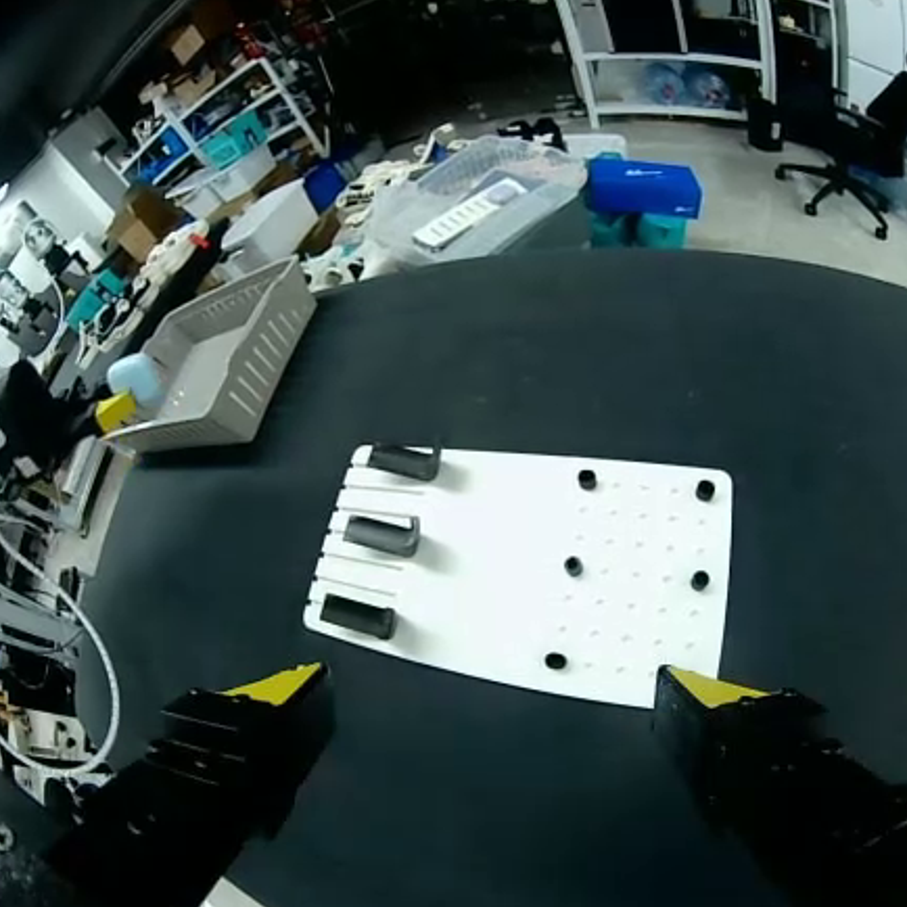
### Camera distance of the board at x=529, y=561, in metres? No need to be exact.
0.29 m

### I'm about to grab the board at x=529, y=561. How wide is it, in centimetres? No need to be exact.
16 cm

